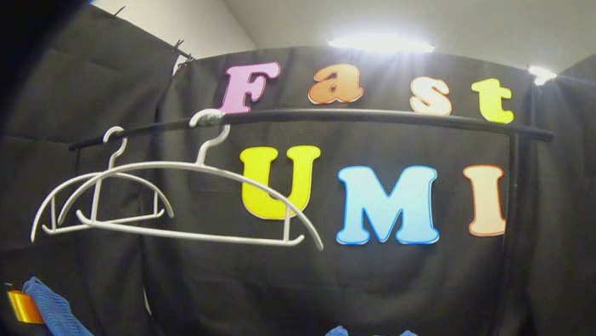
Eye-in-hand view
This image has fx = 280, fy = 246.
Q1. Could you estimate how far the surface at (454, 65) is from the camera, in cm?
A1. About 111.4 cm.

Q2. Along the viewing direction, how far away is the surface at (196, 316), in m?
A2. About 0.929 m.

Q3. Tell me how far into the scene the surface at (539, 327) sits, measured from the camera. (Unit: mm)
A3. It's 553 mm away.

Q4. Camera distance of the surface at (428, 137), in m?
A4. 1.038 m from the camera.

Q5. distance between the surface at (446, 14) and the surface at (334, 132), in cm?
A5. Straight line: 226.4 cm.

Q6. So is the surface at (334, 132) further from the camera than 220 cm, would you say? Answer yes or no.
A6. No

